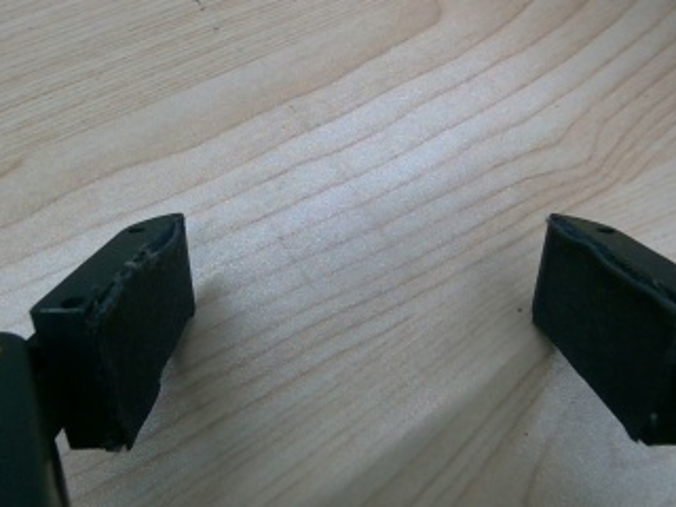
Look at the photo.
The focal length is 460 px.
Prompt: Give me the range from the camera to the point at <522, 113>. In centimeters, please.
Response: Approximately 13 cm.

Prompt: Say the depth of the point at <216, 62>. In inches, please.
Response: I'd say 5 in.

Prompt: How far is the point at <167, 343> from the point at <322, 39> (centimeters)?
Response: That's roughly 10 cm.

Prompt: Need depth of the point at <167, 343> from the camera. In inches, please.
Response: About 3 in.

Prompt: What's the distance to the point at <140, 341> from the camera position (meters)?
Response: Its depth is about 0.07 m.

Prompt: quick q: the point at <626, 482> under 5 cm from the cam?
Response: No.

